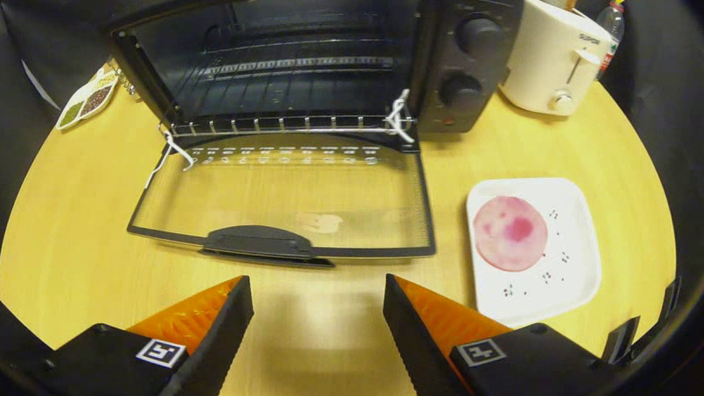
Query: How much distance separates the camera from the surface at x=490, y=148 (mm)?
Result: Depth: 288 mm.
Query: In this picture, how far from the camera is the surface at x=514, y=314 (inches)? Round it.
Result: It's about 7 in away.
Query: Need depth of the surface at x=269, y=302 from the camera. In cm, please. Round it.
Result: Estimated at 20 cm.
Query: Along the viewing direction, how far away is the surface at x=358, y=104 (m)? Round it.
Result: Roughly 0.28 m from the viewpoint.
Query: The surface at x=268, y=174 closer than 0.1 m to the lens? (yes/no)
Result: no
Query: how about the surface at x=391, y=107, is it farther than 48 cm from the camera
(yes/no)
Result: no
